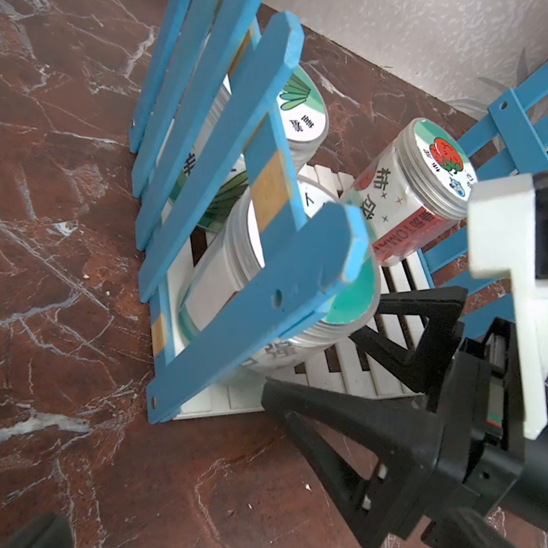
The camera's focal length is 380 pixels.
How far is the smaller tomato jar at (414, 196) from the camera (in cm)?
30.0
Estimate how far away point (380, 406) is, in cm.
15.5
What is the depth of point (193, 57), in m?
0.192
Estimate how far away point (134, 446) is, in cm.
20.9
